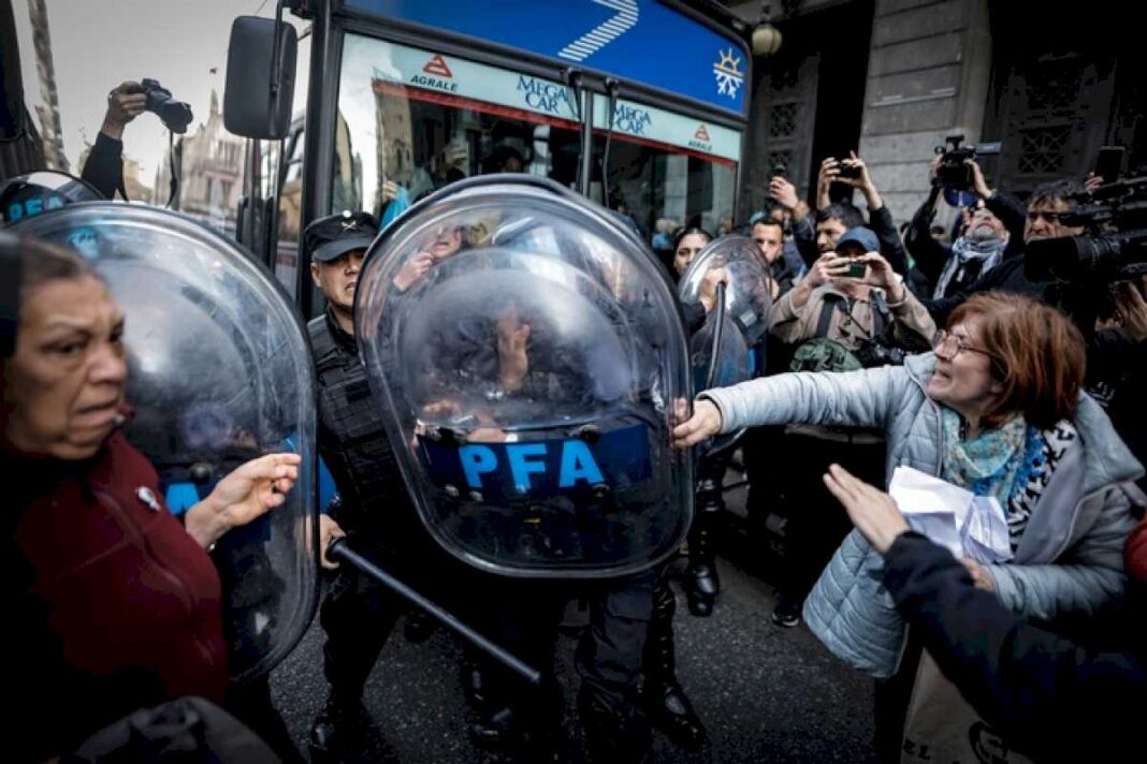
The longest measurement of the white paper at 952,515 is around 0.3 meters.
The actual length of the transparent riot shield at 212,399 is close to 0.7 meters.
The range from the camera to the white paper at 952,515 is 1.4 meters.
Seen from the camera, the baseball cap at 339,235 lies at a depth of 2.0 meters.
